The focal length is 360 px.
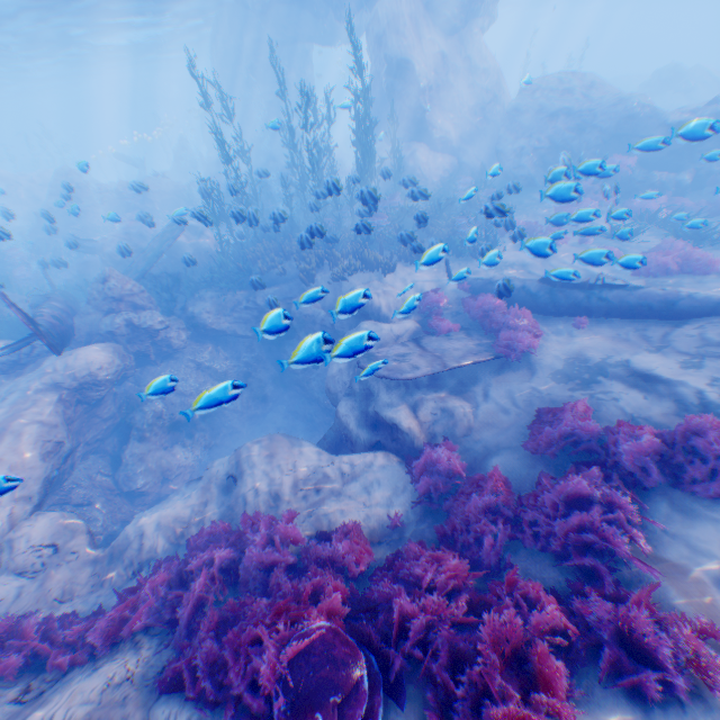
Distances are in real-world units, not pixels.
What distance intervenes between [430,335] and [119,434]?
11031mm

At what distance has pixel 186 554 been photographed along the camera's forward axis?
7.07 m

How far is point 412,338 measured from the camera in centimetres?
1115

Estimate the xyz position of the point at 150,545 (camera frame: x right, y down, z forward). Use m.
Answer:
(-4.52, 3.99, 7.76)

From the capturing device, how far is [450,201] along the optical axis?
1825 centimetres

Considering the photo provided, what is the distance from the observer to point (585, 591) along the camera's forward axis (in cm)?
452

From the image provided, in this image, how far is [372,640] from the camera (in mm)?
3975

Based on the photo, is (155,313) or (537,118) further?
(537,118)

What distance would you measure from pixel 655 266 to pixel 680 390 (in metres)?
7.06

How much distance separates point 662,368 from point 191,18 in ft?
133

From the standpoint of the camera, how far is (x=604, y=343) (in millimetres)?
8766

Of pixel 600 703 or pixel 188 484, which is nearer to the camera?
pixel 600 703

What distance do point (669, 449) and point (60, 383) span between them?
14.6m

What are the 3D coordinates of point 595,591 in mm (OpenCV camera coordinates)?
(2857, 2802, 4363)

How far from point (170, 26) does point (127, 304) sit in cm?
3205

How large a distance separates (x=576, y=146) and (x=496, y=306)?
555 inches

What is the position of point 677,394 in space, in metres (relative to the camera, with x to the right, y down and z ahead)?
(5.82, 0.63, 6.59)

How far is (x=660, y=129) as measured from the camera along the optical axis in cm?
1686

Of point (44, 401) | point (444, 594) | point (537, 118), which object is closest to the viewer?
point (444, 594)

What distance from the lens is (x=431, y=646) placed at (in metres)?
3.93

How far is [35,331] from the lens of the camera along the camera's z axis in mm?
8547

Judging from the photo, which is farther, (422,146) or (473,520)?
(422,146)

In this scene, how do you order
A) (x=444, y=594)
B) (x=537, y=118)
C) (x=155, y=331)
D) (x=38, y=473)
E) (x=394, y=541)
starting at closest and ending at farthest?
(x=444, y=594)
(x=394, y=541)
(x=38, y=473)
(x=155, y=331)
(x=537, y=118)
